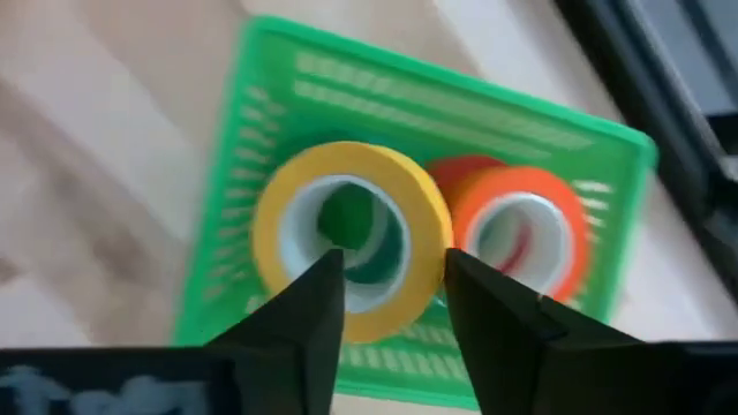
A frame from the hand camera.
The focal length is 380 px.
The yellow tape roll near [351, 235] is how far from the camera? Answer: 15.3 cm
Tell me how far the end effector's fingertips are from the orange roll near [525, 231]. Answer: 6.6 cm
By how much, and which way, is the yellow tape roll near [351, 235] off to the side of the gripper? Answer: left: 1.7 cm
